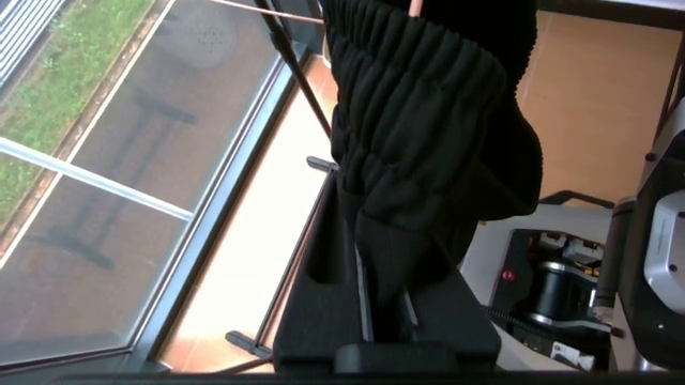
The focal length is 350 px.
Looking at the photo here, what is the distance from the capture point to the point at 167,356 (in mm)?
1287

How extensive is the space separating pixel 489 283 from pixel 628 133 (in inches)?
31.75

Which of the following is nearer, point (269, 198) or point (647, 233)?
point (647, 233)

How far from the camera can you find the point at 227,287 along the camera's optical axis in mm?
1343

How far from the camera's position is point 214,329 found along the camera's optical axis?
1296mm

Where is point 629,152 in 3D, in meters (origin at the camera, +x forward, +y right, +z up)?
(1.193, 0.994, 0.143)

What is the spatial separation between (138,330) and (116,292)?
0.217 meters

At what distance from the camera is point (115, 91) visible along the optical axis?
93.6 cm

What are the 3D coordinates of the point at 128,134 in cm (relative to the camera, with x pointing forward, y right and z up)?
(101.6, -61.5, 17.5)

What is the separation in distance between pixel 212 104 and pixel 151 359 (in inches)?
37.87

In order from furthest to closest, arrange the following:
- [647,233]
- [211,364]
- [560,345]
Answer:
[211,364]
[560,345]
[647,233]

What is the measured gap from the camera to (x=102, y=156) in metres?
0.963

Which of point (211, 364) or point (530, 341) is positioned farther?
point (211, 364)

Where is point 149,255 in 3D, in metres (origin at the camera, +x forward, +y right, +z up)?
(1.230, -0.672, -0.216)

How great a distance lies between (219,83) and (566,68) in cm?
133.1

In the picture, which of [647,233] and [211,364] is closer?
[647,233]

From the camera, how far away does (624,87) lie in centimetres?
127.3

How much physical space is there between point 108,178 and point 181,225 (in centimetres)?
38.2

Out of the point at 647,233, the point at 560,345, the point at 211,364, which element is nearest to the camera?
the point at 647,233

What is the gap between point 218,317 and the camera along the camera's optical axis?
51.52 inches

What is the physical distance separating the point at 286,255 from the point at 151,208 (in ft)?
1.635

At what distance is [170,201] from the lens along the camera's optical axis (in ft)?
4.127

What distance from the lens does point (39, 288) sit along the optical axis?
2.956 feet
